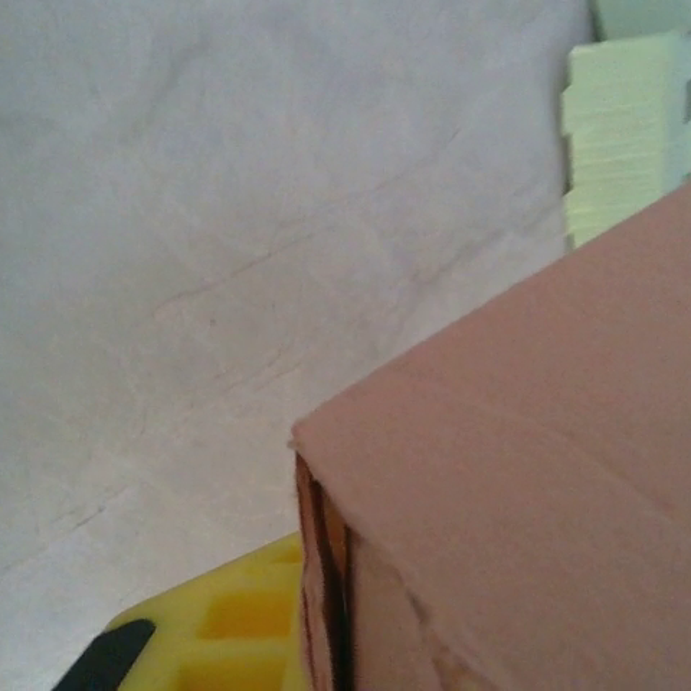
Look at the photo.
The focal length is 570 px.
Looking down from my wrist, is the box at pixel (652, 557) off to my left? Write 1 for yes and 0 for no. 0
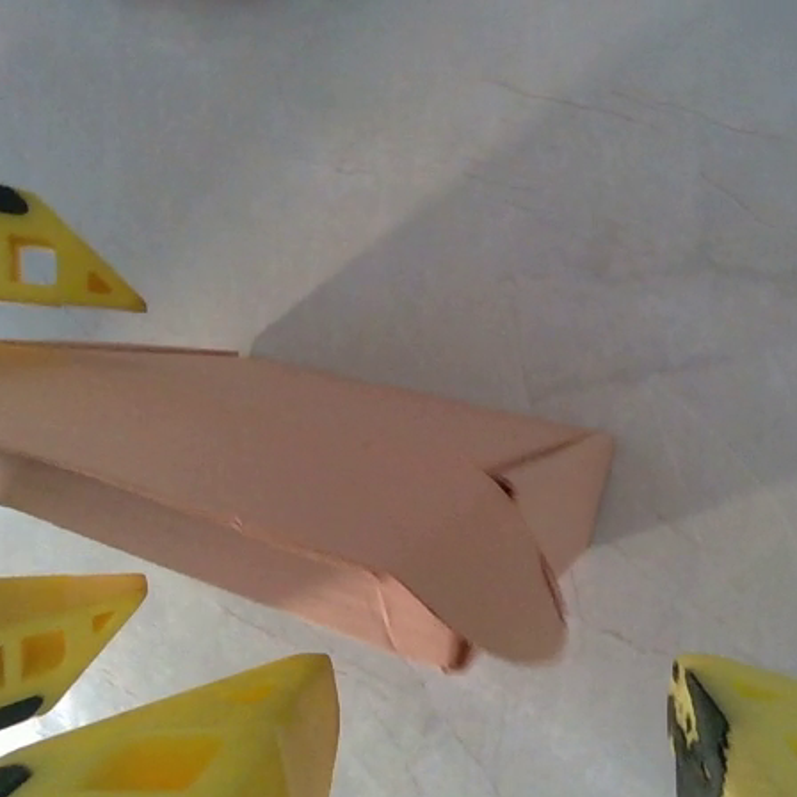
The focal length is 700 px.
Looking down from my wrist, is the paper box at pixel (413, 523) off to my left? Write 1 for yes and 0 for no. 1
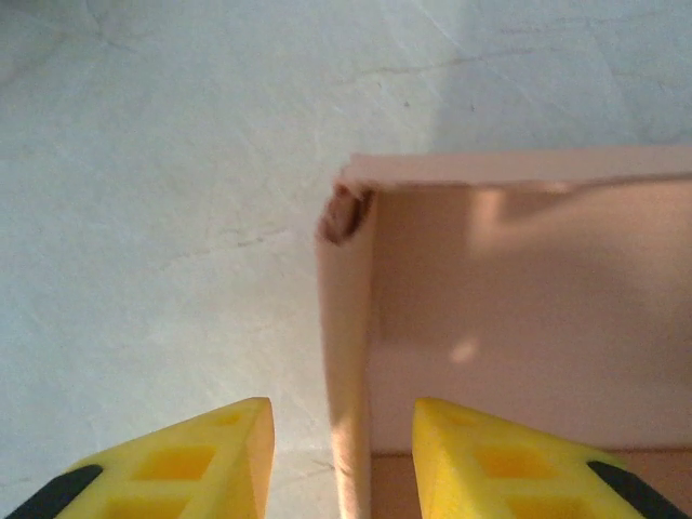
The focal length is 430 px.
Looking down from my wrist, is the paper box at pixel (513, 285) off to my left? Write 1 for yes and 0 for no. 0
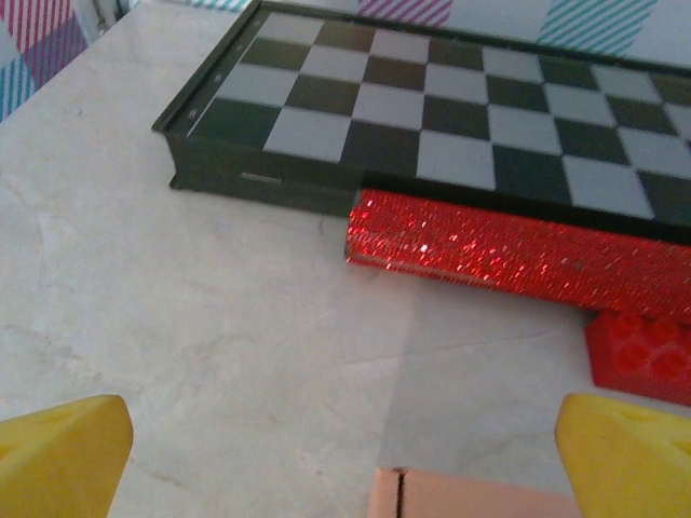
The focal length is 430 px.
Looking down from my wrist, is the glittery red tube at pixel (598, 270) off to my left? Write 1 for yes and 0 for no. 0
